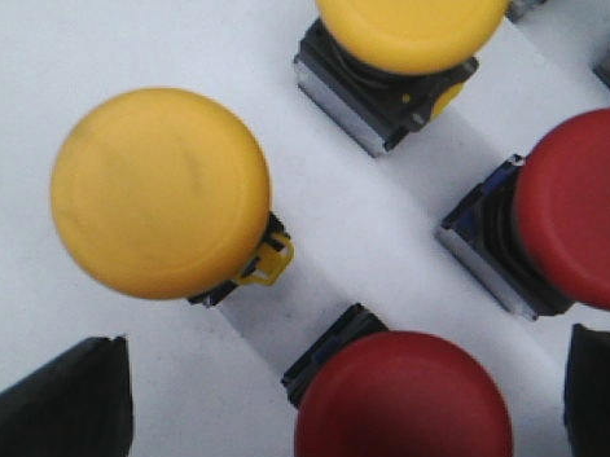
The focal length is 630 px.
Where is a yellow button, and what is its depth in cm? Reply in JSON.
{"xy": [161, 181], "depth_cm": 11.1}
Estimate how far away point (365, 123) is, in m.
0.167
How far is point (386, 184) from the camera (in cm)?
19.0
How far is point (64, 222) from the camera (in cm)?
11.0
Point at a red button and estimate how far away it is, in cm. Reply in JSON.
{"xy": [403, 430], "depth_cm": 10.8}
